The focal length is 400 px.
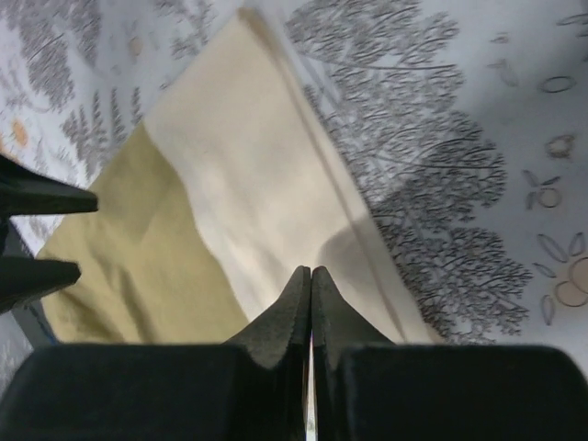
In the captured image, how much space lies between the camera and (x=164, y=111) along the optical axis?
0.625 ft

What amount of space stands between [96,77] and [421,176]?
0.604 ft

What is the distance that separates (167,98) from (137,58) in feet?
0.087

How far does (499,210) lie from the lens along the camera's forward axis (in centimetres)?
11.4

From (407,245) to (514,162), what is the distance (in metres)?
0.043

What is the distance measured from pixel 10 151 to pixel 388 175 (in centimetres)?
31.0

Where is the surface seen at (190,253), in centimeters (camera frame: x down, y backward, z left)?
(1.7, -20.5, 5.2)

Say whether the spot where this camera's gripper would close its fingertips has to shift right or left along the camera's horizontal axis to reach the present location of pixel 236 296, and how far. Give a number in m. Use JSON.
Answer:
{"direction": "left", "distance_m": 0.034}

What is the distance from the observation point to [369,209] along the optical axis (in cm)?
14.0

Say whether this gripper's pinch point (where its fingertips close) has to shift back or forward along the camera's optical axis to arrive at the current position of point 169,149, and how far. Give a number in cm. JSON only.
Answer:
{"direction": "forward", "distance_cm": 4.8}

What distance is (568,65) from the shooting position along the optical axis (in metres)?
0.095

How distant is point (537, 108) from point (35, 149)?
307mm

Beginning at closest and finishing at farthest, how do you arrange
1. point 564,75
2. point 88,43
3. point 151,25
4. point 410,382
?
point 410,382, point 564,75, point 151,25, point 88,43

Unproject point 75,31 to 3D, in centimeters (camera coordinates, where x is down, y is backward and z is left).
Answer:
(-10.1, -21.7, 11.6)

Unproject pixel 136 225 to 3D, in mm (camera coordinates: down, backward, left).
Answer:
(3, -226, 88)

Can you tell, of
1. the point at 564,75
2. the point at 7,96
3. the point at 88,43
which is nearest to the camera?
the point at 564,75

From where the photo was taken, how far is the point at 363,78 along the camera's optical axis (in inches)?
5.03

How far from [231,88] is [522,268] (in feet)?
0.409

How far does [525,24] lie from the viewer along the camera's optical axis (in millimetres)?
98

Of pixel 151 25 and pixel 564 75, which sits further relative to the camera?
pixel 151 25

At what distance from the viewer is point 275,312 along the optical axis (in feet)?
0.320

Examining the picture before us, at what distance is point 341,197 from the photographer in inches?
5.72

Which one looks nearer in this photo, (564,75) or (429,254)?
(564,75)

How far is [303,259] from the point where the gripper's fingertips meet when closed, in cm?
1.5

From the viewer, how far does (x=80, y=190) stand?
0.615 ft

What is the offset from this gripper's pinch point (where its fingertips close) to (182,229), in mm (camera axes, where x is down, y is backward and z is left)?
(-16, -55, 63)

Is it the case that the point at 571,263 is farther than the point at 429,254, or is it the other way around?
the point at 429,254
